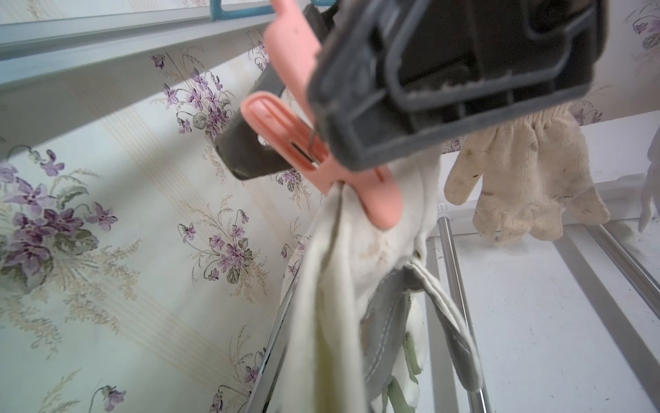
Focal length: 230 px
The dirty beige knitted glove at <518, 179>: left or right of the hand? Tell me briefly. Should be right.
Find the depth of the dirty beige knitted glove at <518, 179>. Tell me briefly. 24.6 centimetres.
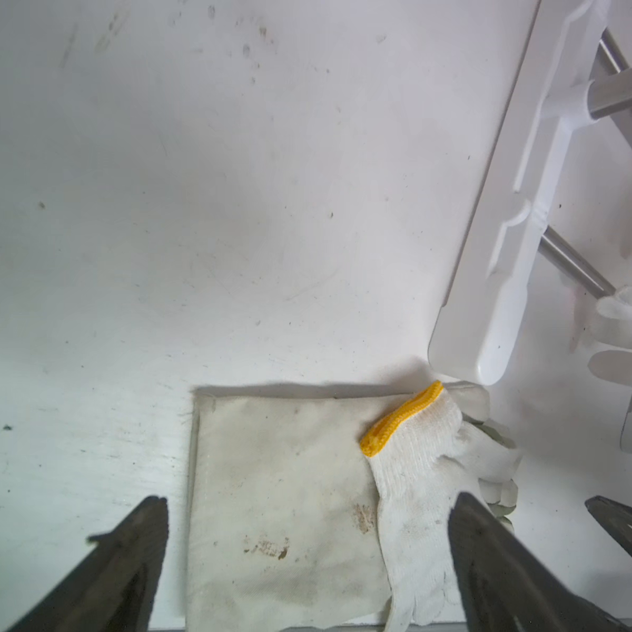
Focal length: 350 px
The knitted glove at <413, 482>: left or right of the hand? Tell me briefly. Should be right.
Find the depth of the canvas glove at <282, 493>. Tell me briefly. 20.8 centimetres.
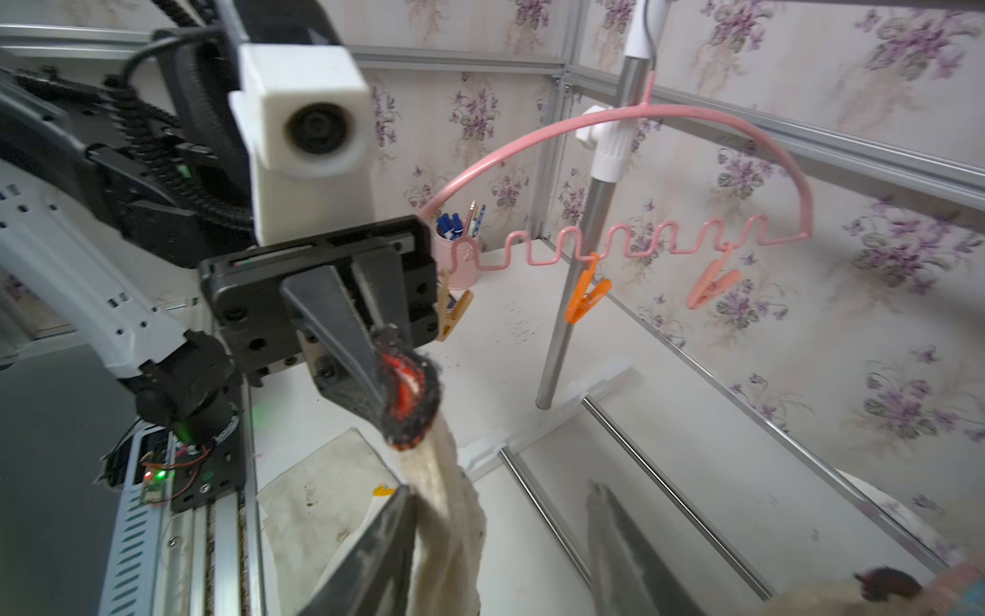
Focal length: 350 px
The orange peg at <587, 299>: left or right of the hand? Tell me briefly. Should be right.
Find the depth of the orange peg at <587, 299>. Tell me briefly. 36.5 centimetres.
